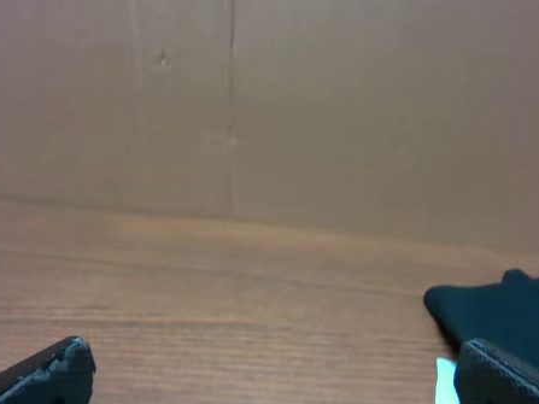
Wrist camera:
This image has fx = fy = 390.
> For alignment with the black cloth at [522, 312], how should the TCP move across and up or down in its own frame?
25.4 centimetres to the right / 18.5 centimetres down
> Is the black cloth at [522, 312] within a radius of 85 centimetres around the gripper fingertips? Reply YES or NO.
YES
